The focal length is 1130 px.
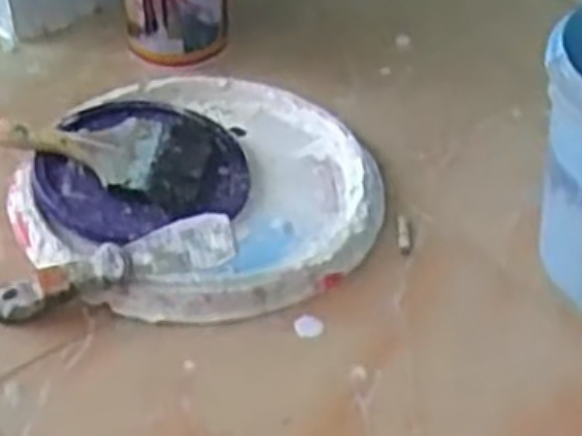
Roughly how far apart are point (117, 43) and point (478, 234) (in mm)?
426

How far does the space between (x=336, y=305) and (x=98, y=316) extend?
18.3cm

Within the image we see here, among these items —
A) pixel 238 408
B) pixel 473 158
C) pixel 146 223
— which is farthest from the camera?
pixel 473 158

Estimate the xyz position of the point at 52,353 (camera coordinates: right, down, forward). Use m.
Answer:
(-0.176, 0.100, 0.824)

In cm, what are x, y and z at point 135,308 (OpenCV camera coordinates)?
(-11.8, 6.9, 85.1)

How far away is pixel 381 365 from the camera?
0.832 m

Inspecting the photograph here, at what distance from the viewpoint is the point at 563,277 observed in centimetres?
86.7

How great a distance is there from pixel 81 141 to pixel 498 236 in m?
0.360

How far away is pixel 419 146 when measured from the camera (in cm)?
103.7

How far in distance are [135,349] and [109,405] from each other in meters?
0.055

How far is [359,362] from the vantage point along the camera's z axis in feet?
2.736

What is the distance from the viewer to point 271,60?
114.7cm

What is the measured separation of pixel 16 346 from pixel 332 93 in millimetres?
423

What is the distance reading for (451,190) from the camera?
991mm

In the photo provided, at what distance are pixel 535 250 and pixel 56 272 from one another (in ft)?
1.257

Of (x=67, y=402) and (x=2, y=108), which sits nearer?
(x=67, y=402)

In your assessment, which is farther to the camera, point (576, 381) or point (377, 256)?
point (377, 256)

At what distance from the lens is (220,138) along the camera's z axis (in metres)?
1.002

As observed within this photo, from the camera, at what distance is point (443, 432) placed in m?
0.783

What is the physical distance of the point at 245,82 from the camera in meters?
1.066

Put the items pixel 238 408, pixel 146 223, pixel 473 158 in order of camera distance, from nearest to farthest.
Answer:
1. pixel 238 408
2. pixel 146 223
3. pixel 473 158

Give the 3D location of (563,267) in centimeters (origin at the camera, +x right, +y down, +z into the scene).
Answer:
(20.6, 3.8, 86.3)

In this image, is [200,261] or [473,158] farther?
[473,158]
